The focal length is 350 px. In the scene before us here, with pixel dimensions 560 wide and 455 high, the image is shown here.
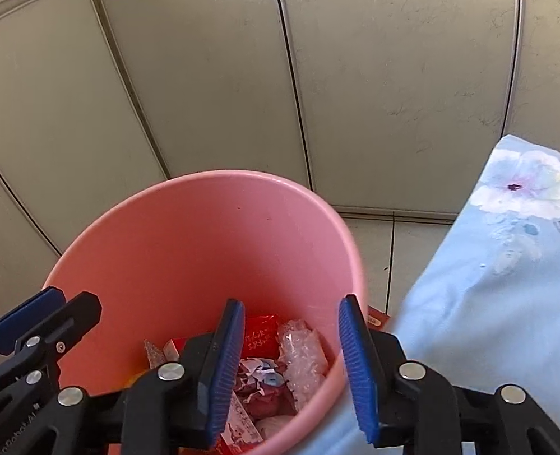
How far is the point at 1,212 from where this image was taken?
0.433m

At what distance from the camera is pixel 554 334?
13.6 centimetres

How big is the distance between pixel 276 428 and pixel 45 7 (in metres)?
0.740

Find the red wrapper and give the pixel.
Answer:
[262, 333]

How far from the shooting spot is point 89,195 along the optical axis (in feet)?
2.075

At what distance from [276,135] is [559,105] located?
0.584m

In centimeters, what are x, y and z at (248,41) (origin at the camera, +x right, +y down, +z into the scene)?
(-6.0, -33.6, 56.0)

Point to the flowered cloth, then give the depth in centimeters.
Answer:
[541, 296], 14.9 centimeters

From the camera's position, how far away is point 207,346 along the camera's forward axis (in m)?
0.094

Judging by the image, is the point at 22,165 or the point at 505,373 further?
the point at 22,165

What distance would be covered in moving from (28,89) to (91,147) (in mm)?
195

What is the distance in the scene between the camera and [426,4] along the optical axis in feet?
1.393

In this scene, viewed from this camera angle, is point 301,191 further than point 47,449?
Yes

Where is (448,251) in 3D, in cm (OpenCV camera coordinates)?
(10.1, 1.5, 19.0)

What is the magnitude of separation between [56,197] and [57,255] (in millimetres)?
109

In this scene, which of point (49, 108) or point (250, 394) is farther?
point (49, 108)

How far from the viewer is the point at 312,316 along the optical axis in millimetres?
313

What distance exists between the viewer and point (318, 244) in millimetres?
233

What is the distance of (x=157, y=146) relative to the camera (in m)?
0.818
